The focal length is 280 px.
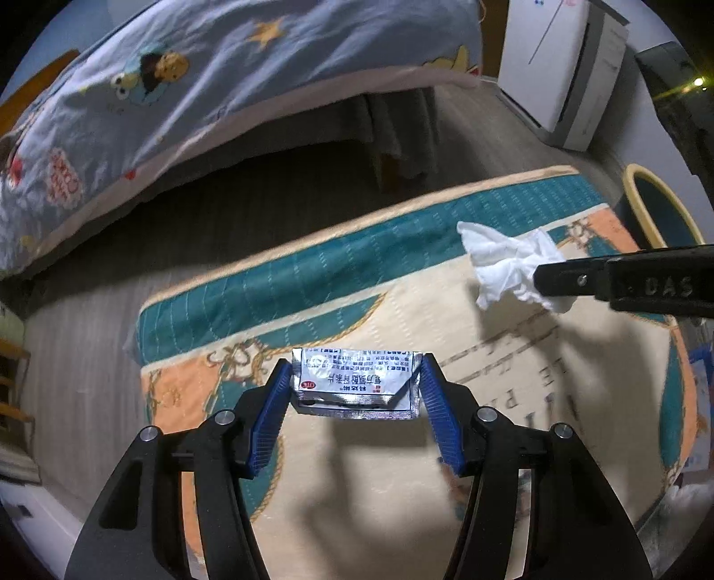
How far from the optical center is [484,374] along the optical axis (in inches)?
6.36

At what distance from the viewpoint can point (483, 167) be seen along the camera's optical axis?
1.888 ft

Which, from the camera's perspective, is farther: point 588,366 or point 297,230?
point 297,230

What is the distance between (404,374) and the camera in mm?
109

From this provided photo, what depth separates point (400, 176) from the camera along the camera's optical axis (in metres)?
0.52

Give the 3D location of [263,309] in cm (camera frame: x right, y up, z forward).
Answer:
(-6.7, -1.0, 18.5)

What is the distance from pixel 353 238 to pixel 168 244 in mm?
567

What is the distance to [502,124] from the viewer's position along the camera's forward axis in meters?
0.68

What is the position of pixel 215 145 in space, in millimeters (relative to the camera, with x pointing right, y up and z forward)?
(-215, 225, 329)

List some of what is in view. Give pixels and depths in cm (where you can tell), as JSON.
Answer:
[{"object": "white cabinet", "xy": [557, 67]}, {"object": "silver foil sachet", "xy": [355, 382], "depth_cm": 11.0}, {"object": "bed", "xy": [223, 80], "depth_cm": 24.6}, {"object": "patterned rug", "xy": [401, 491], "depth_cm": 13.4}]

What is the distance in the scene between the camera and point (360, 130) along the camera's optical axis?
36.9 cm

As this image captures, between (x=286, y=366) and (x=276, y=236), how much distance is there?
0.45m

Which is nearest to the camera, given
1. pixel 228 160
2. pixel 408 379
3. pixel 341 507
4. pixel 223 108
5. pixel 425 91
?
pixel 408 379

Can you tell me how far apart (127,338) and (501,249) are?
2.188 feet

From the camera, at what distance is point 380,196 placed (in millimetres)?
540

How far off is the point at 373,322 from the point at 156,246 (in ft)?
2.08

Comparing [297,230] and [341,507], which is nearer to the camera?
[341,507]

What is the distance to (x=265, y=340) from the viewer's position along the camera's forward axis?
18.0 cm
